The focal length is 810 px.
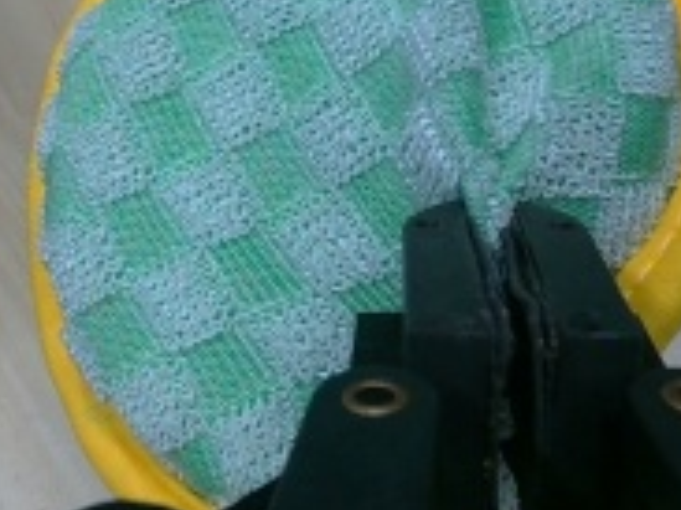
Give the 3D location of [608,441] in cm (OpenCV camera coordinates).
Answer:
(2.6, 1.8, 7.6)

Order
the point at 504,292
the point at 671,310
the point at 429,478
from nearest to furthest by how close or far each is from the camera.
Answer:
the point at 429,478, the point at 504,292, the point at 671,310

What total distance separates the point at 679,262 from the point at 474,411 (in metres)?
0.06

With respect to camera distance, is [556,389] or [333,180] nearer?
[556,389]

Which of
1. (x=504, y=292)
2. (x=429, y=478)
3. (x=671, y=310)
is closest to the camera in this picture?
(x=429, y=478)

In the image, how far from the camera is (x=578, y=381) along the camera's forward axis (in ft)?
0.24

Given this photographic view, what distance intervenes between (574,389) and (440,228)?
0.03 m

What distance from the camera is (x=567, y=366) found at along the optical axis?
0.07m

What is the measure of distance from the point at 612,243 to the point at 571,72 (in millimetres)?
25

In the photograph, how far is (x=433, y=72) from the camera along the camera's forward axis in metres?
0.11

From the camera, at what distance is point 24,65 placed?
1.008 ft

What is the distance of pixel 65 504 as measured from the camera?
0.23 m

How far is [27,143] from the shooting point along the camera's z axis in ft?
0.95

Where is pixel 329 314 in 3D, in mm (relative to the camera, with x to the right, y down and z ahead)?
(-1, 8, 108)

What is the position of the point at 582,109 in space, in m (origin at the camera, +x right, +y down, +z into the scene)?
(0.034, -0.020, 0.109)

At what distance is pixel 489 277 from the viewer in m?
0.09

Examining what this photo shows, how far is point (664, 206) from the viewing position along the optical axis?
0.396ft

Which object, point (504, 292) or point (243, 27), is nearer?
point (504, 292)

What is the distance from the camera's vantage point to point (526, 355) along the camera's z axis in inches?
3.28

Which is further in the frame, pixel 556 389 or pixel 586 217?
pixel 586 217

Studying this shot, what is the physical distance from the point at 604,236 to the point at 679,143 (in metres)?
0.02
